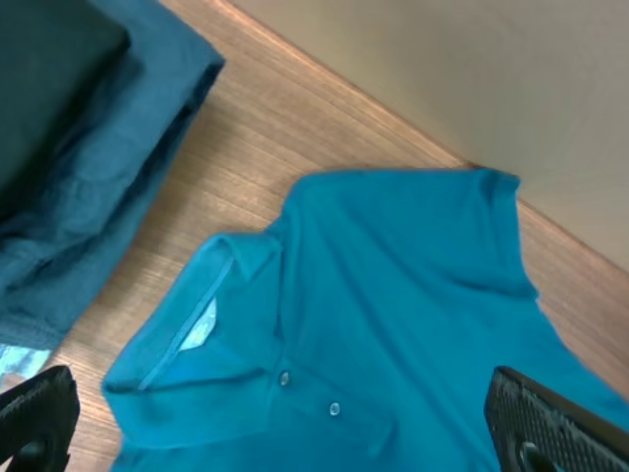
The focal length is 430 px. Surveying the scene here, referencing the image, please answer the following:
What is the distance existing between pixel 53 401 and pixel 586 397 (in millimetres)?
623

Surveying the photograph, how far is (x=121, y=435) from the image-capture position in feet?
1.073

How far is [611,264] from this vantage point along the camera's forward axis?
59.1 centimetres

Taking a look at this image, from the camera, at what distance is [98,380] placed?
0.324m

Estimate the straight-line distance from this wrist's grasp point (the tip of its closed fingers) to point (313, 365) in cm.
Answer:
31.5

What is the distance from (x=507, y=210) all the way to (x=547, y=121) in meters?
0.139

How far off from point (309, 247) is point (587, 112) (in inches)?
10.15

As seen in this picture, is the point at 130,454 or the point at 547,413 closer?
the point at 547,413

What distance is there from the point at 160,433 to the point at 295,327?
0.470 feet

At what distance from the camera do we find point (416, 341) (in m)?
0.447

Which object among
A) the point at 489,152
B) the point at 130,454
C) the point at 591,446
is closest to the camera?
the point at 591,446

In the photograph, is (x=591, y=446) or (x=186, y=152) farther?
(x=186, y=152)

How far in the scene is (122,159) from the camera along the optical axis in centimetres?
25.5

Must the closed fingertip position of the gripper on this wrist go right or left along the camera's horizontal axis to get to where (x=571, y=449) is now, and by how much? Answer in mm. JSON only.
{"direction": "right", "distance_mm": 49}

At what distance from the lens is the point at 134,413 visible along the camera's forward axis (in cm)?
32.2

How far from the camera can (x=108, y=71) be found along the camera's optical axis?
241 mm

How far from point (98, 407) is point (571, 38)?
440 mm

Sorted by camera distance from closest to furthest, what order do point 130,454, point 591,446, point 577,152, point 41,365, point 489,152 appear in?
1. point 591,446
2. point 41,365
3. point 130,454
4. point 577,152
5. point 489,152

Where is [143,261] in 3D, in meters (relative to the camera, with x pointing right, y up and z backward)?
(-0.144, -0.021, -0.348)

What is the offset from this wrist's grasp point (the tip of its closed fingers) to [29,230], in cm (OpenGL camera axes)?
(-16.4, 3.7, -14.8)

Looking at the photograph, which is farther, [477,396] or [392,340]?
[477,396]

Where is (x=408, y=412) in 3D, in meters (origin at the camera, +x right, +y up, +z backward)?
(0.094, -0.178, -0.435)

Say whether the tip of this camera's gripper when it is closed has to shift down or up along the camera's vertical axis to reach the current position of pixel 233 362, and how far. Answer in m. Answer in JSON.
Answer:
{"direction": "down", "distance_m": 0.076}

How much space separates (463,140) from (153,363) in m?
0.378

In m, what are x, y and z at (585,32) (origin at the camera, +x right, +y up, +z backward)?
(0.179, 0.135, -0.293)

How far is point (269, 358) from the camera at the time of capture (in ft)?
1.245

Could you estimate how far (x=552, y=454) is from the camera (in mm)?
78
